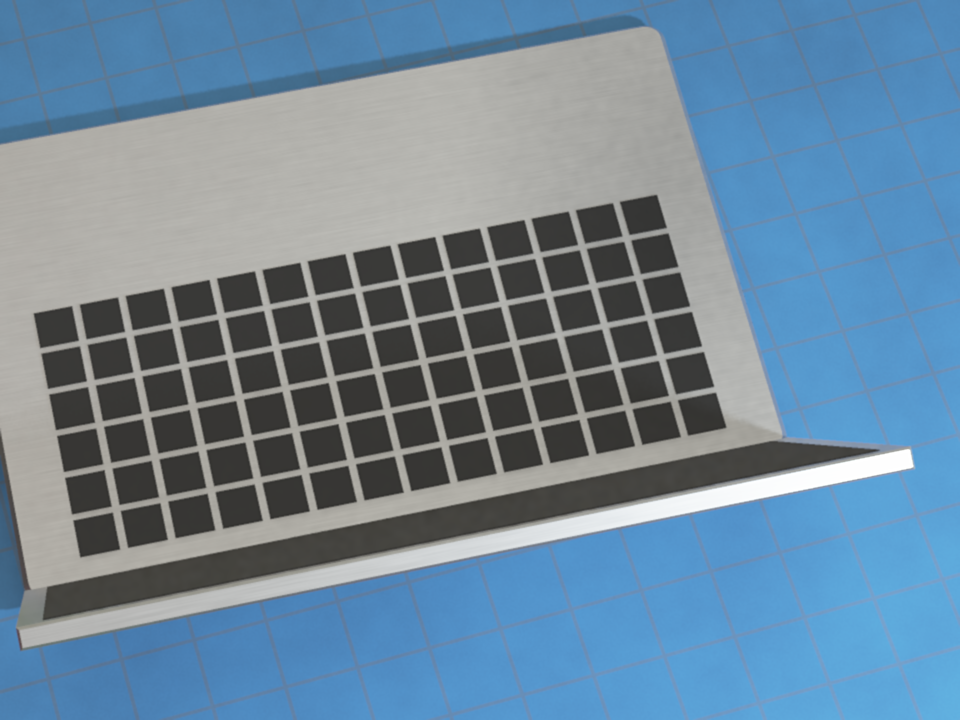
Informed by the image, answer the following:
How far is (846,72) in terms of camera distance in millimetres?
1378

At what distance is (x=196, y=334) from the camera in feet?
4.253

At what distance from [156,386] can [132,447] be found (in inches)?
1.13

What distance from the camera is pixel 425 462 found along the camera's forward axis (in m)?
1.272

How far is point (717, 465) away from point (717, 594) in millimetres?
95

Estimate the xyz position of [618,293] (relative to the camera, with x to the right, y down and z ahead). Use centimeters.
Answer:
(5.7, -2.7, 131.0)

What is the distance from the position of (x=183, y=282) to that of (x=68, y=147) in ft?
0.268

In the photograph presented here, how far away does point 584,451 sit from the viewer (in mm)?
1276

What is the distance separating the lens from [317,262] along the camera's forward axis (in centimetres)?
131.3

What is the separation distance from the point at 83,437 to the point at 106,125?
0.482 feet

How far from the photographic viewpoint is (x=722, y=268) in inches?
51.87

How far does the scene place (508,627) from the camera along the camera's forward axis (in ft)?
4.114

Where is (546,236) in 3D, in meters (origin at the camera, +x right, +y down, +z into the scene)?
(0.028, -0.051, 1.321)

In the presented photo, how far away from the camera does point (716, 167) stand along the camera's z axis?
1354 mm

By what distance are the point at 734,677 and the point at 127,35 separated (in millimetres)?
388

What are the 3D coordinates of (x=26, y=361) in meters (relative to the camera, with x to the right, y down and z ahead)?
(-0.184, 0.001, 1.290)

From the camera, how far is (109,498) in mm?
1261

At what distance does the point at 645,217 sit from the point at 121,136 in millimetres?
223
